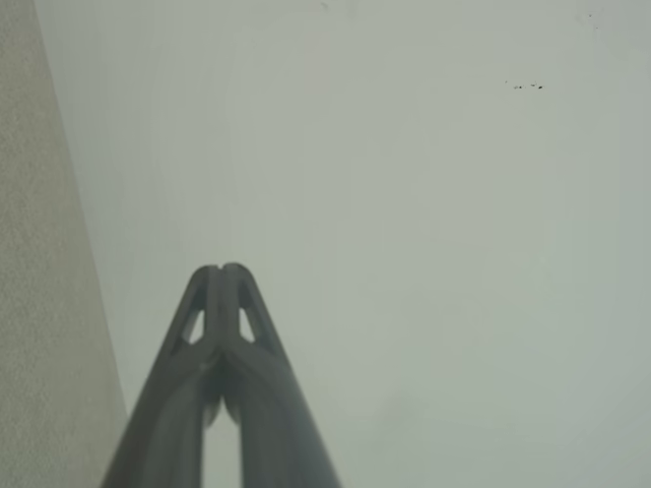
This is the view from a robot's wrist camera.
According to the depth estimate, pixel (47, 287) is 11.5 inches from the camera.
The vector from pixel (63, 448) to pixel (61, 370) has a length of 2.2 inches.
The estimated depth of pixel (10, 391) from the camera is 9.5 inches.
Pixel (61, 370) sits 12.3 inches from the camera.
